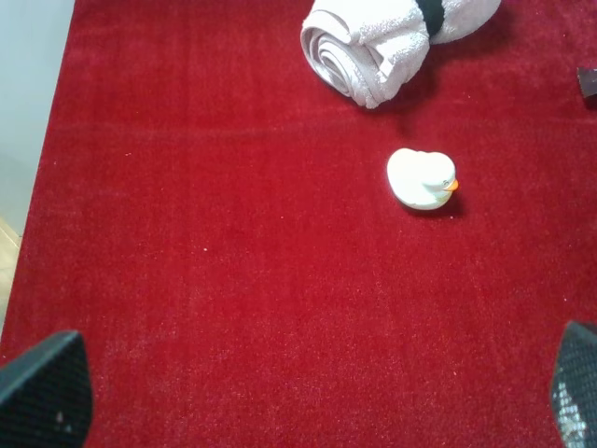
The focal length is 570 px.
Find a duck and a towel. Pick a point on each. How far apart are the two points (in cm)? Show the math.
Duck: at (422, 176), depth ~ 39.9 cm
Towel: at (366, 47), depth ~ 42.6 cm
Offset across the image ~ 10.5 cm
Depth offset = 42.6 - 39.9 = 2.7 cm
Distance = sqrt(offset across the image**2 + depth offset**2) = sqrt(10.5**2 + 2.7**2) = 10.8 cm
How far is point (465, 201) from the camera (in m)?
0.426
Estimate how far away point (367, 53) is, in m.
0.427
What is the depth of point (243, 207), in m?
0.425
